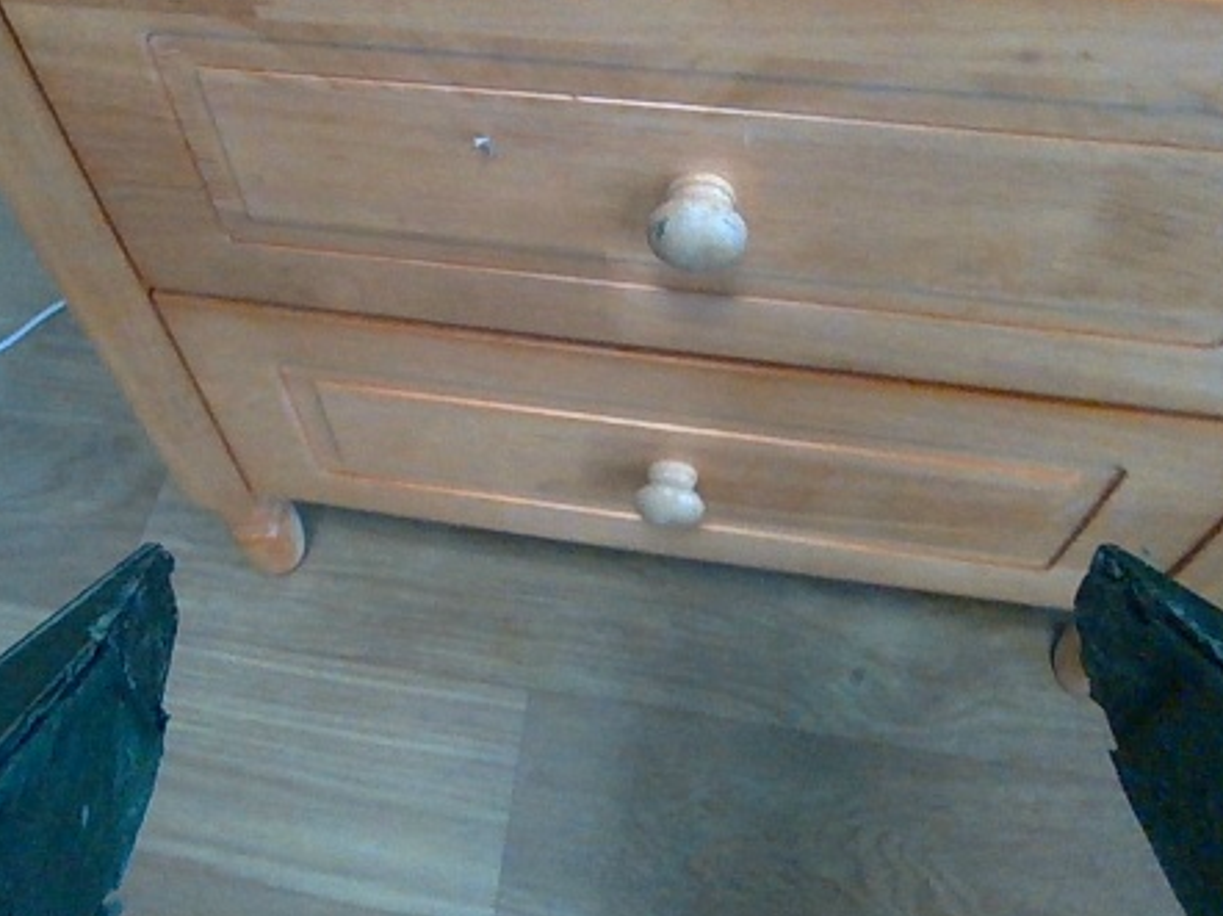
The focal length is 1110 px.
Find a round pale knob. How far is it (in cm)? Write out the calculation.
Location: (693, 228)
Endpoints: (648, 222), (742, 222)
Size in the image = 742 − 648 = 94 px
Physical size ≈ 2.3 cm
Depth = focal length × physical size ÷ size in the image = 1110 × 2.3 ÷ 94 = 27.2 cm
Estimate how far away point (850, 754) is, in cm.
51.7
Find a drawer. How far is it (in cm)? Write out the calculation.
Location: (828, 477)
Endpoints: (210, 401), (1216, 522)
Size in the image = √((1216 − 210)² + (522 − 401)²) = 1013 px
Physical size ≈ 36.5 cm
Depth = focal length × physical size ÷ size in the image = 1110 × 36.5 ÷ 1013 = 40.0 cm
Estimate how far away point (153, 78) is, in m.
0.30
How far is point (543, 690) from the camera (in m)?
0.55
